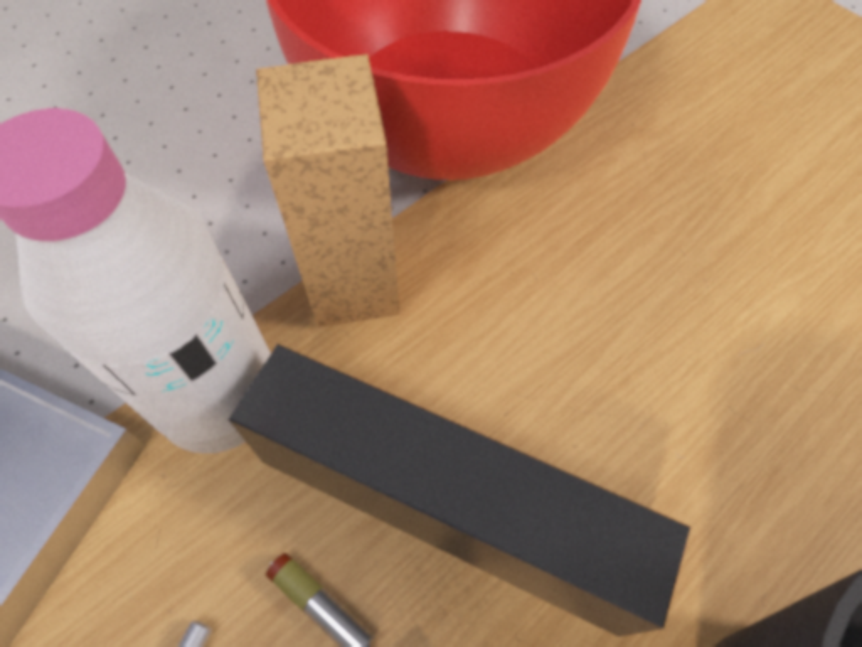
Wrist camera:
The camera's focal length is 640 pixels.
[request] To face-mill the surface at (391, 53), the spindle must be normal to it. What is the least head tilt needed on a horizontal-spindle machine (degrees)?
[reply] 88
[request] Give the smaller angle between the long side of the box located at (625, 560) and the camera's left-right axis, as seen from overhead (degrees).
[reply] 25
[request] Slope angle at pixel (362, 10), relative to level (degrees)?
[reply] 60
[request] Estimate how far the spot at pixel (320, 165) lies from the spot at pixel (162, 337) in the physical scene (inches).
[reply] 3
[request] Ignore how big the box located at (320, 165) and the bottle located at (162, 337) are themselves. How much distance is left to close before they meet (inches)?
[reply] 1
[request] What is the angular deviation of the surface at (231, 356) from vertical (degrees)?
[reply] 0
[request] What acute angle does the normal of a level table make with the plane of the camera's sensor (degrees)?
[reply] 62
